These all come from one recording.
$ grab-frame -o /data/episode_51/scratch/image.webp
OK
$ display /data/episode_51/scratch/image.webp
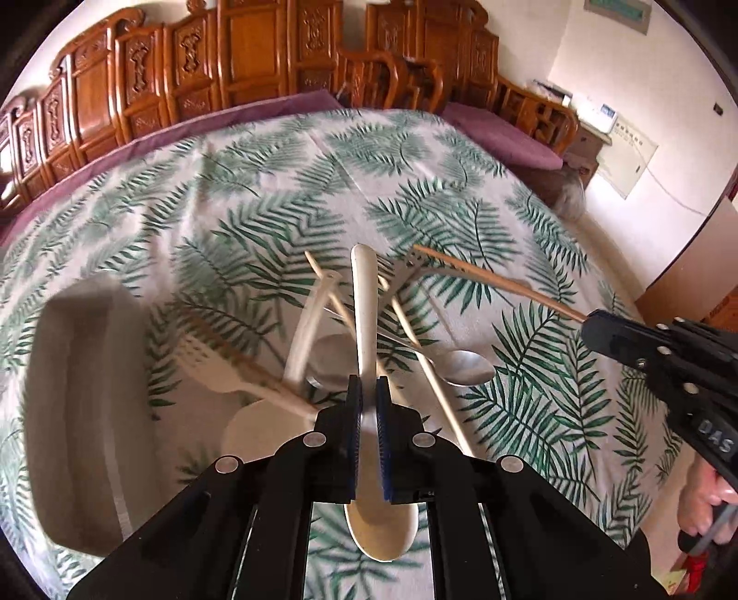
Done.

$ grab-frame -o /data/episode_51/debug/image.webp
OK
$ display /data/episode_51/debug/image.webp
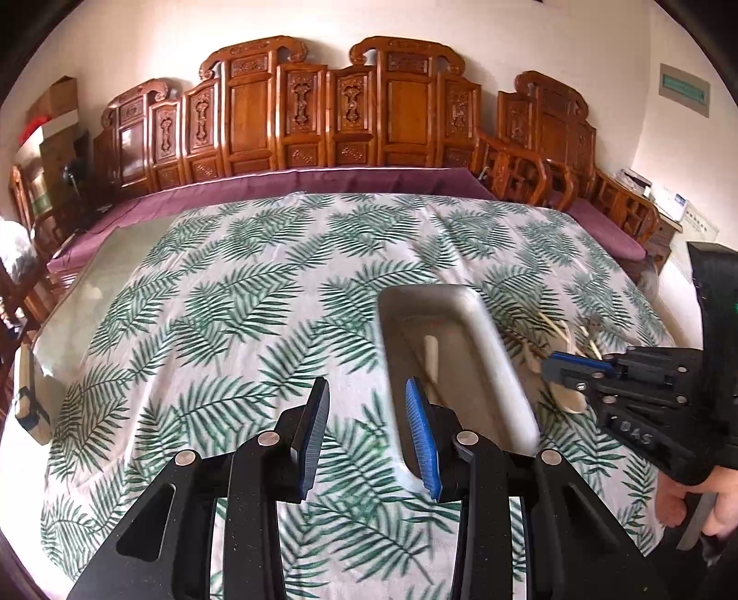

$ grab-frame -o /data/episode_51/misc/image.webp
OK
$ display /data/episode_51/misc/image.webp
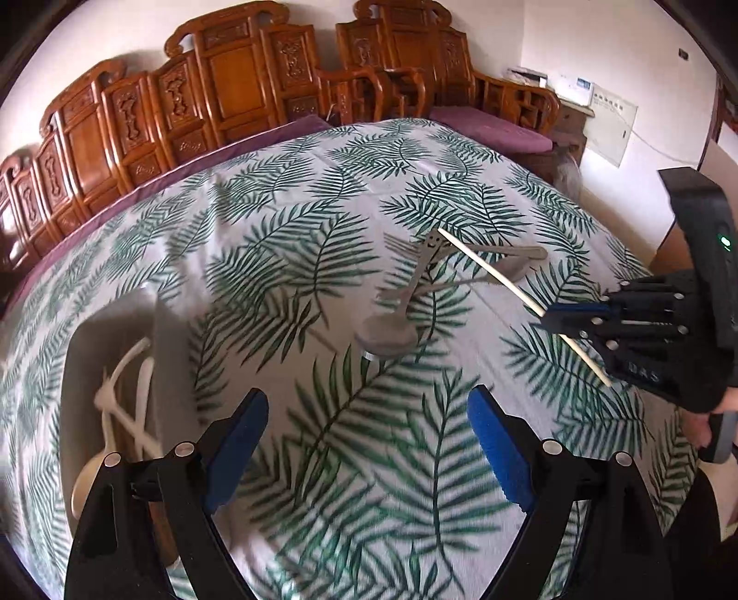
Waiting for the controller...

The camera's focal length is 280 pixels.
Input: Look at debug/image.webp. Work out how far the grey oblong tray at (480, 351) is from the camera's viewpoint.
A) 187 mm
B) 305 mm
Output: B) 305 mm
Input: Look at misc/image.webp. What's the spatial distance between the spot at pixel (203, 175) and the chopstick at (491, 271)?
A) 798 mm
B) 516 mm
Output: B) 516 mm
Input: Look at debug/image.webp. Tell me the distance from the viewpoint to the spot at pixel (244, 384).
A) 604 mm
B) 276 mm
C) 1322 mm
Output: B) 276 mm
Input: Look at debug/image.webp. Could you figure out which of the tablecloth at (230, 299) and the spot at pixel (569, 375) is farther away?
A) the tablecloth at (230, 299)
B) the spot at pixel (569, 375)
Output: A) the tablecloth at (230, 299)
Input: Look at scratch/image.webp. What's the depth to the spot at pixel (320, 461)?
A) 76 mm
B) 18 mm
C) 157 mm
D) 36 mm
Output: A) 76 mm
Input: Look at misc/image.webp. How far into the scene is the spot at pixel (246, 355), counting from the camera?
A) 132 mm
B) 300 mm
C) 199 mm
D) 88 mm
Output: C) 199 mm
